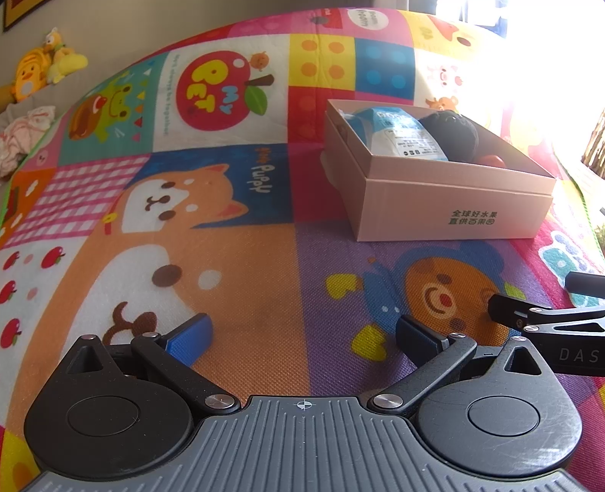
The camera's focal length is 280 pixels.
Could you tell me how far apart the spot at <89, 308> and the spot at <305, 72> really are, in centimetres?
Approx. 39.1 cm
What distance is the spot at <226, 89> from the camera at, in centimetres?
Approx. 35.7 cm
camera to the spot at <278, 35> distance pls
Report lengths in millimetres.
Approx. 350 mm
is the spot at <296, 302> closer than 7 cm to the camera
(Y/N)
N
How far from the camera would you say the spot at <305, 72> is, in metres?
Approx. 0.360 m
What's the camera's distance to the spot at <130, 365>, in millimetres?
Approx. 79 mm
